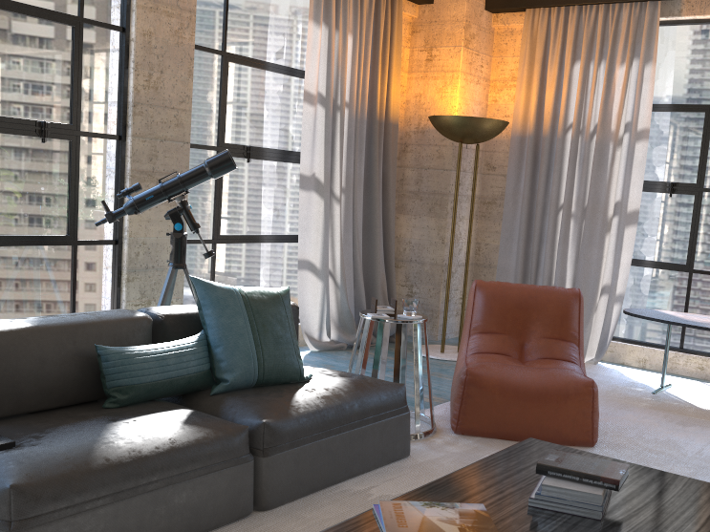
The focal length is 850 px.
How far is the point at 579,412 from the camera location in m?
4.31

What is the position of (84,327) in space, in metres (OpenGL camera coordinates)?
(-1.01, -0.23, -3.22)

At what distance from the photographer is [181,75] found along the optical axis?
17.6 ft

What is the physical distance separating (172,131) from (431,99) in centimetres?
259

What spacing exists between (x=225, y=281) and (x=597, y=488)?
3.83 metres

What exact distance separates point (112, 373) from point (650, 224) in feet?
15.8

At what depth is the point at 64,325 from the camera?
316 centimetres

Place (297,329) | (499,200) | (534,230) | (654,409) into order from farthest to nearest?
(499,200)
(534,230)
(654,409)
(297,329)

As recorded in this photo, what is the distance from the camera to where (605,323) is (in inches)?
258

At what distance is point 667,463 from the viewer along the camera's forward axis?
4.15m

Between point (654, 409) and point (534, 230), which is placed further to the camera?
point (534, 230)

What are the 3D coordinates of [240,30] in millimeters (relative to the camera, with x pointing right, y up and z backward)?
(-770, 1588, -5825)

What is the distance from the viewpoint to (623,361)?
674 cm

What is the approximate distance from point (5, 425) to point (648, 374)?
4866mm

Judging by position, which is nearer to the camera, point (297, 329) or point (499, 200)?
point (297, 329)

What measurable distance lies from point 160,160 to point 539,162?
3236mm

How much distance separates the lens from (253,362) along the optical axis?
351cm

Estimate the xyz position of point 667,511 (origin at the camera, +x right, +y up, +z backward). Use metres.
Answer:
(0.99, -0.78, -2.62)

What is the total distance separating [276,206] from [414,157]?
1.54m

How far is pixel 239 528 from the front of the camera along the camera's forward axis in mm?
3043

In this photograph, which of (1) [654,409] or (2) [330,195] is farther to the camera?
(2) [330,195]

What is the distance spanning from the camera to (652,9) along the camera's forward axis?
20.9 ft

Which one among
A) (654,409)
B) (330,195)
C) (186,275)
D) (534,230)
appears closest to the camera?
(186,275)
